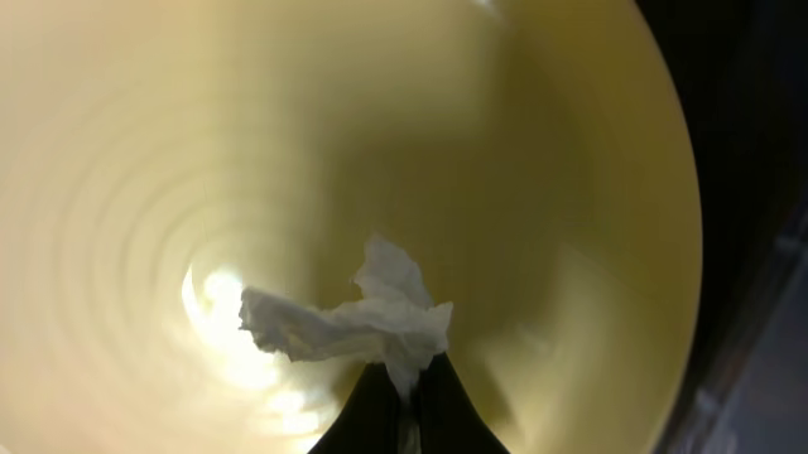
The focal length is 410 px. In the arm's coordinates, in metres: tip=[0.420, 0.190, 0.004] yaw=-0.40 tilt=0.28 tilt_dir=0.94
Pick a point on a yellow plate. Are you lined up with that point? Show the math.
Yellow plate: pixel (240, 131)
Spot straight below the gripper: (397, 358)
Offset right in the picture ≈ -0.035 m
Offset up in the picture ≈ 0.056 m
Picture right, in the arm's axes = (cos(yaw), sin(yaw)) = (cos(-0.40), sin(-0.40)) = (0.921, -0.389)
Picture up, in the arm's axes = (-sin(yaw), cos(yaw)) = (0.389, 0.921)
Move = offset right × picture right + offset up × picture up = -0.035 × (0.921, -0.389) + 0.056 × (0.389, 0.921) = (-0.010, 0.065) m
Goal = tip + move = (0.420, 0.190) + (-0.010, 0.065) = (0.410, 0.255) m
Distance to move = √((-0.010)² + 0.065²) = 0.066 m
Lined up (within 0.02 m)? 0.066 ≥ 0.02, so no
